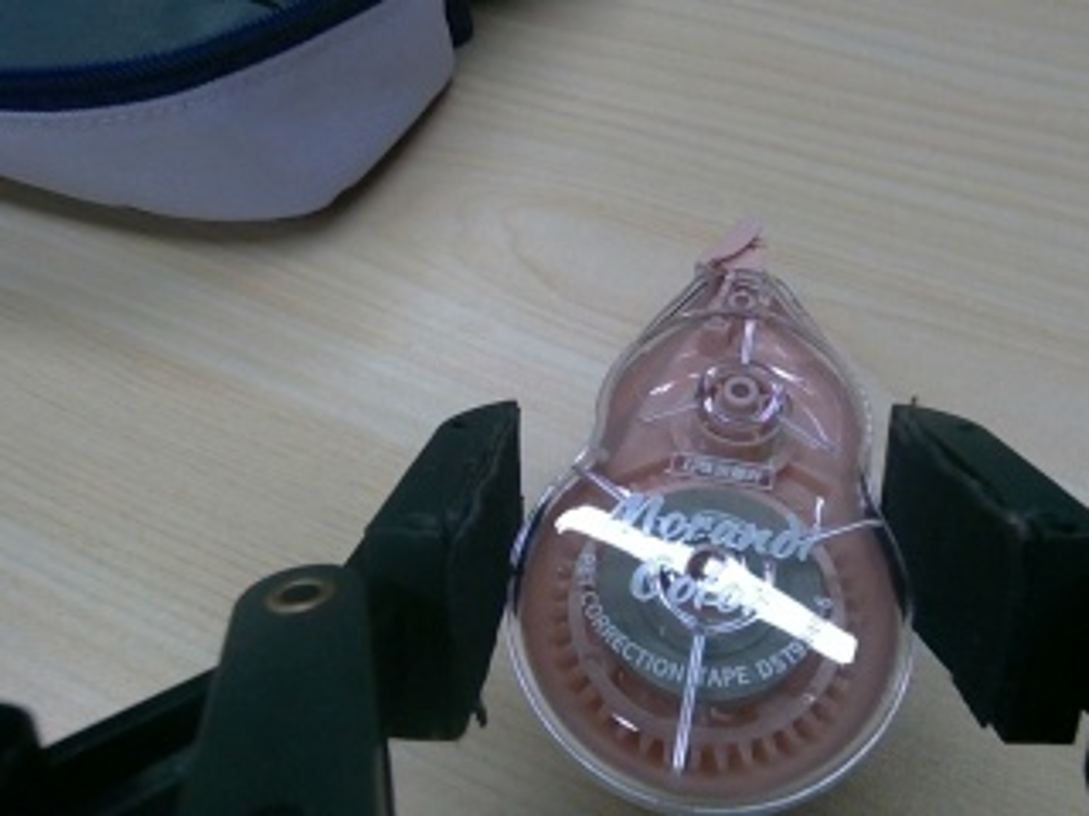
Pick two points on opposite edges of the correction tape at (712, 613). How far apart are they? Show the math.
Actual size ≈ 4.4 cm
Opposite edges: (518, 568), (871, 492)
Size in pixels = √((871 - 518)² + (568 - 492)²) = 361 px
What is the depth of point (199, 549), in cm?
14.3
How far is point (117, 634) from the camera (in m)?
0.135
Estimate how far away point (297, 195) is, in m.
0.174
